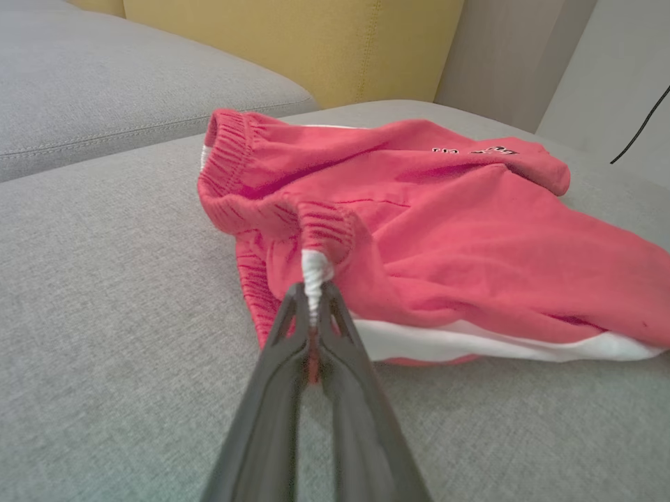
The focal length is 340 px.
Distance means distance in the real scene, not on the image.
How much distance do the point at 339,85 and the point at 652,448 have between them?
26.61 inches

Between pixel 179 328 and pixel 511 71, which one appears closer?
pixel 179 328

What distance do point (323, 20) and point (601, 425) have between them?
0.71 m

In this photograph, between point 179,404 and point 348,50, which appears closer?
point 179,404

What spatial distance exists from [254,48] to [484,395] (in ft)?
2.79

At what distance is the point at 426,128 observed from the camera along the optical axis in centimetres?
28.6

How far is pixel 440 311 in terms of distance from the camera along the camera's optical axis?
0.480ft

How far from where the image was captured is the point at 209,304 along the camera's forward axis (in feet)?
0.49

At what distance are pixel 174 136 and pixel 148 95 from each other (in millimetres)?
73

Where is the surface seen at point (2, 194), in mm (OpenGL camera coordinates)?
(-203, 35, -190)

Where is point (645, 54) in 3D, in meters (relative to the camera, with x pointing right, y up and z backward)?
(0.686, 0.436, -0.778)

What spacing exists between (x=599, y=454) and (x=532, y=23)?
32.73 inches

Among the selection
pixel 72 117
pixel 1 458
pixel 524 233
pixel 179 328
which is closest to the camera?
pixel 1 458

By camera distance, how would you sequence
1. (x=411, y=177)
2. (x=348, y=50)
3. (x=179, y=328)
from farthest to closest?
(x=348, y=50) → (x=411, y=177) → (x=179, y=328)

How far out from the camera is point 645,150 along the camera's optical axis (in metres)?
0.84

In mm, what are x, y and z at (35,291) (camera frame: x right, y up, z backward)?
(-132, -18, -138)

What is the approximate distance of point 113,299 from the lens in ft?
0.47

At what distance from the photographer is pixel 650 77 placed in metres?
0.79

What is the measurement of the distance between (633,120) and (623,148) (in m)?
0.06

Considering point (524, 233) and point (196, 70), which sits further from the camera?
point (196, 70)

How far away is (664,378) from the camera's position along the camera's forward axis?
0.532 feet

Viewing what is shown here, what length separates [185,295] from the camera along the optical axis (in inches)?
5.88

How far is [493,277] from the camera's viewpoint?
17.1cm
